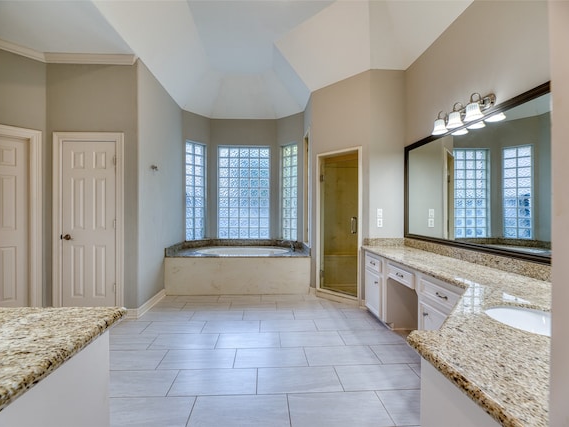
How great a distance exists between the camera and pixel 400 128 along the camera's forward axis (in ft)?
12.2

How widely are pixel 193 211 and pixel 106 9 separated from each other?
3.22m

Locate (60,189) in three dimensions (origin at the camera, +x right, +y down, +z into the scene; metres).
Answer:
(-2.47, -0.26, 3.24)

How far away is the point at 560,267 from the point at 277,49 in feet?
14.2

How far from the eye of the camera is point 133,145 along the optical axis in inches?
130

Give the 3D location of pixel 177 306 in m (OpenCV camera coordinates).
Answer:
(-1.36, 1.18, 3.77)

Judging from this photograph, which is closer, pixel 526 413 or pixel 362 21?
pixel 526 413

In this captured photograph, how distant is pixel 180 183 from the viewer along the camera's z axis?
489 cm

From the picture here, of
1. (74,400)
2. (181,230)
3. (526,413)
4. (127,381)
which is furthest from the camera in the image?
(181,230)

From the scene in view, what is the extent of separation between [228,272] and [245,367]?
2.14 m

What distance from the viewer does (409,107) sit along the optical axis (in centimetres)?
362

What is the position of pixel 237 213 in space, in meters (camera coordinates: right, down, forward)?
(-0.89, 0.00, 5.65)

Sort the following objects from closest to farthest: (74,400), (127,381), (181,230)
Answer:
(74,400), (127,381), (181,230)

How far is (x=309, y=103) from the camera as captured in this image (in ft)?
14.9

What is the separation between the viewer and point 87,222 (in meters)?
3.28

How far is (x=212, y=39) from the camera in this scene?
4.00 m

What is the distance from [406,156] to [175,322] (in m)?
3.25

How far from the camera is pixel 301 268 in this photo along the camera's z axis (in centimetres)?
443

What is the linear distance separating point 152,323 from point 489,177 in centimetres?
341

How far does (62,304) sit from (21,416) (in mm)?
3166

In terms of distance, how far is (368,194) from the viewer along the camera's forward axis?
3701 millimetres

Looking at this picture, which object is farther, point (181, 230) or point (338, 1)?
point (181, 230)

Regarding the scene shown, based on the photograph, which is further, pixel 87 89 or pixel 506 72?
pixel 87 89
